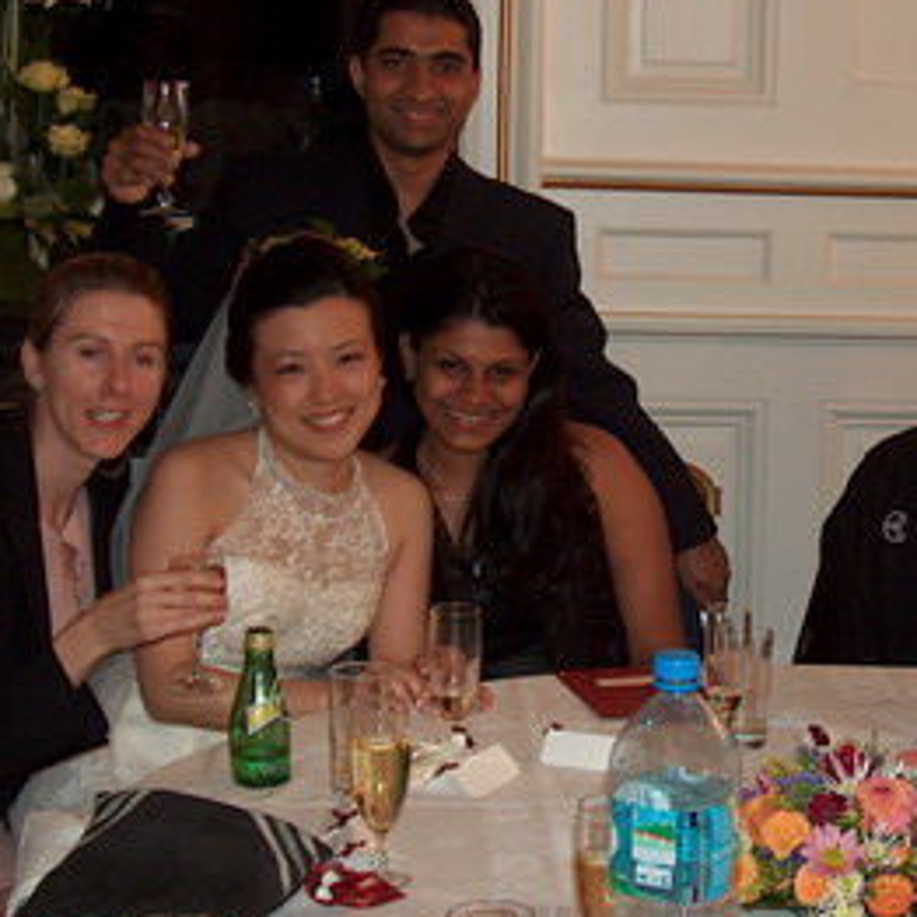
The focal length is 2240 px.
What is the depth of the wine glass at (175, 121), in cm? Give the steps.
Endpoints: (167, 78), (167, 221)
Real span ≈ 17.6 cm
Span in the image = 221 - 78 = 143 px
Depth = focal length * real span / span in the image = 2240 * 17.6 / 143 = 275.7 cm
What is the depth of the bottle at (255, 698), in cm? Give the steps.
Endpoints: (260, 626), (258, 790)
Real span ≈ 16.7 cm
Span in the image = sqrt((260 - 258)^2 + (790 - 626)^2) = 164 px
Depth = focal length * real span / span in the image = 2240 * 16.7 / 164 = 228.1 cm
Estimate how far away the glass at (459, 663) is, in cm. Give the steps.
Endpoints: (457, 600), (453, 726)
Real span ≈ 13.3 cm
Span in the image = sqrt((457 - 453)^2 + (726 - 600)^2) = 126 px
Depth = focal length * real span / span in the image = 2240 * 13.3 / 126 = 236.4 cm
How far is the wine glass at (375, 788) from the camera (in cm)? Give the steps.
Endpoints: (379, 674), (379, 873)
Real span ≈ 17.7 cm
Span in the image = 873 - 674 = 199 px
Depth = focal length * real span / span in the image = 2240 * 17.7 / 199 = 199.2 cm
